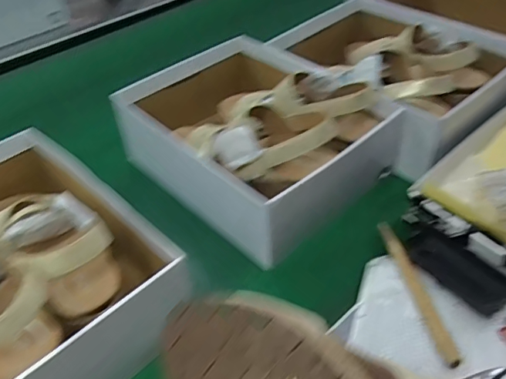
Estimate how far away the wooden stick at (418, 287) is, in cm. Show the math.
Endpoints: (380, 223), (456, 367)
Physical span ≈ 16.9 cm
Apparent span = √((456 − 380)² + (367 − 223)²) = 163 px
Focal length ≈ 480 px
Depth = focal length × physical span ÷ apparent span = 480 × 16.9 ÷ 163 = 49.8 cm
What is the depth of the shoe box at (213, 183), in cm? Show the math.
Endpoints: (177, 62), (351, 204)
Physical span ≈ 29.6 cm
Apparent span = √((351 − 177)² + (204 − 62)²) = 225 px
Depth = focal length × physical span ÷ apparent span = 480 × 29.6 ÷ 225 = 63.1 cm
